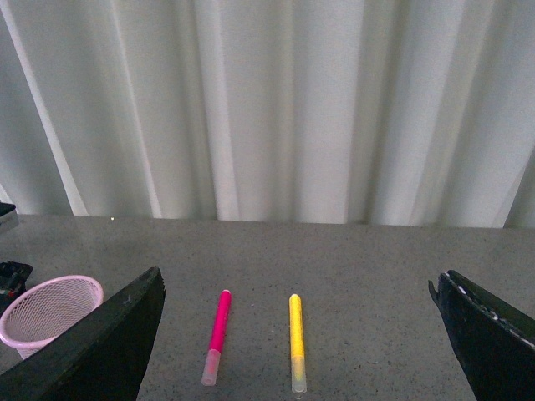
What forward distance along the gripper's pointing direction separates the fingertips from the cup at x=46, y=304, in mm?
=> ~176 mm.
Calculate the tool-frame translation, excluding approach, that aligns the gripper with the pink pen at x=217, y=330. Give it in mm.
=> Left by 71 mm and down by 273 mm.
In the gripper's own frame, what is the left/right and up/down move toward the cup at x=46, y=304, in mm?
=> Left by 247 mm and down by 201 mm.
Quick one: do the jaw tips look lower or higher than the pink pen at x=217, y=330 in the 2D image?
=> Higher.
